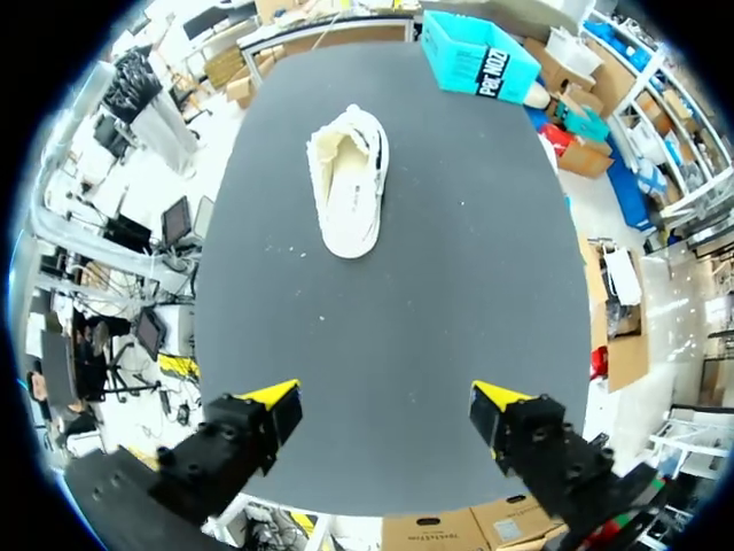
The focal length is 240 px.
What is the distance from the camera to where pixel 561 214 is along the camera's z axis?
1.124 feet

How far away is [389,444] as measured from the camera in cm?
28.8

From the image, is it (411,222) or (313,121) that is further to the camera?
(313,121)

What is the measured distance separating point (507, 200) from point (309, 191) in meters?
0.331

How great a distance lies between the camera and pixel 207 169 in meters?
1.276

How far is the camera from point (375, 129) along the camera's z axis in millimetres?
315

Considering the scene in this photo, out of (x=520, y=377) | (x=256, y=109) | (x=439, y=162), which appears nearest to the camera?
(x=520, y=377)

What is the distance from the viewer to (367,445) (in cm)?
28.8

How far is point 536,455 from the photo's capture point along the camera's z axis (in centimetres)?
4.4

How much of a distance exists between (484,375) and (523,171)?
1.220ft

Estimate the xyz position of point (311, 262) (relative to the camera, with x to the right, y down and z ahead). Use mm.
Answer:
(-103, -45, 334)

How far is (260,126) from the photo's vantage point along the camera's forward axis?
392 mm

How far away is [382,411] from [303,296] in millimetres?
192

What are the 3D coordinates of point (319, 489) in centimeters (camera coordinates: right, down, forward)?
(-9.9, 30.6, 27.3)

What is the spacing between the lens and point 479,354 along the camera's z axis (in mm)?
307

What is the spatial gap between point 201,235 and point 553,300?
1334 mm

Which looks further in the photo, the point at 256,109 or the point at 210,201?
the point at 210,201

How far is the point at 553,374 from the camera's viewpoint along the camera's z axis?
297 mm

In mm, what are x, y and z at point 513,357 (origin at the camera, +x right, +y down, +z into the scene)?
(190, 93, 305)

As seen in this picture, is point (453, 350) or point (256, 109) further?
point (256, 109)

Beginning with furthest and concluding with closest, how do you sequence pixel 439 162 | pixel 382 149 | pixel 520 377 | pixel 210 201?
pixel 210 201, pixel 439 162, pixel 382 149, pixel 520 377

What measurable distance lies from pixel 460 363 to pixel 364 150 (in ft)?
1.001

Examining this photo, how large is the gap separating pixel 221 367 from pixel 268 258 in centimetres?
19.3
